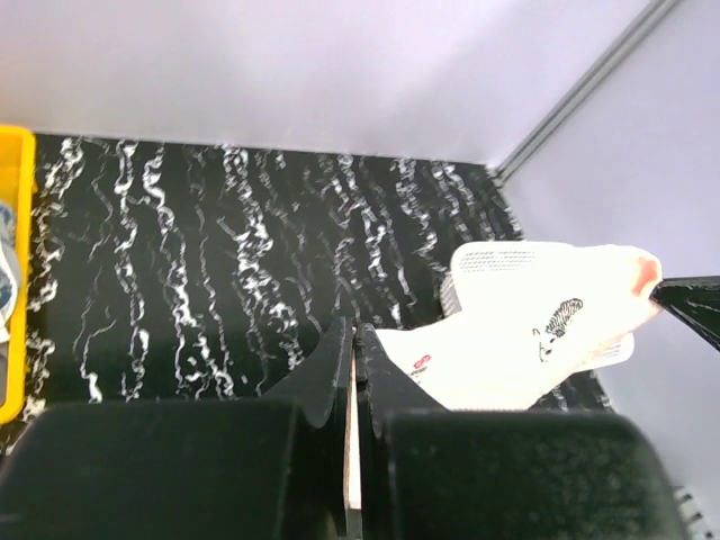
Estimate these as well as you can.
Query: In terms of distance from the camera, does the spot at pixel (275, 349) exceed the spot at pixel (374, 314)?
Result: no
Query: For my depth test, please say which of the spot at pixel (257, 411) and the spot at pixel (582, 48) is the farther object.
Result: the spot at pixel (582, 48)
Query: How far apart are the spot at pixel (275, 349) and the spot at pixel (459, 39) in real space, point to point?
Result: 22.2 inches
Query: Where along the depth axis is the spot at pixel (143, 129), counting from the camera?
Result: 26.8 inches
Query: please estimate depth for the spot at pixel (459, 39)
Result: 27.6 inches
